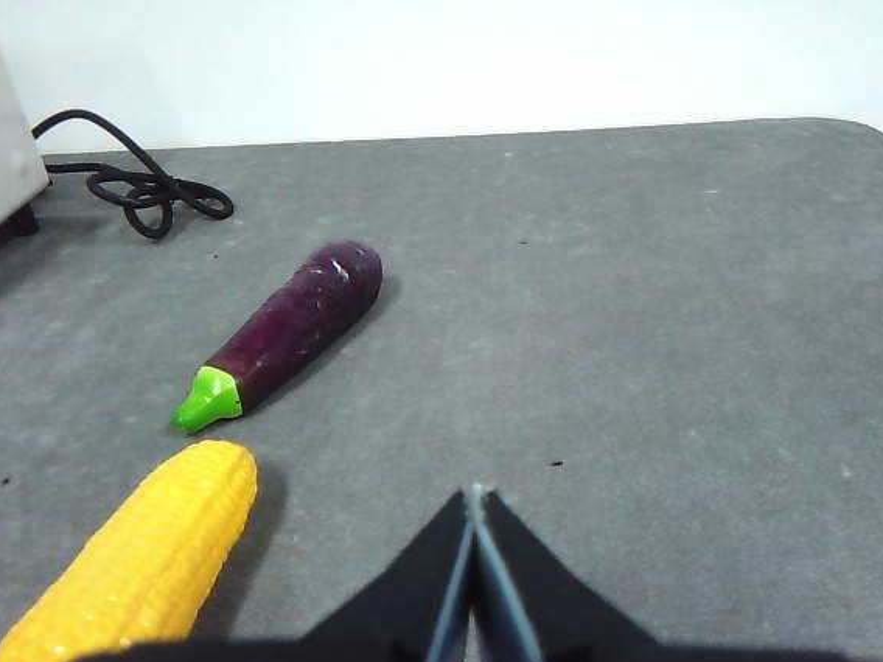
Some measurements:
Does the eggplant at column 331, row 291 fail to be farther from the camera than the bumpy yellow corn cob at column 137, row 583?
no
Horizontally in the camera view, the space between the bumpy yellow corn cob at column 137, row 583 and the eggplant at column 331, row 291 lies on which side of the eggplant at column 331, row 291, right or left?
left
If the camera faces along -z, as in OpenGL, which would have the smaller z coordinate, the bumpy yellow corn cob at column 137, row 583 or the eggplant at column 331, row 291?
the eggplant
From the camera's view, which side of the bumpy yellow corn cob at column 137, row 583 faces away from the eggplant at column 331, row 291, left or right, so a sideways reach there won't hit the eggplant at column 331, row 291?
left
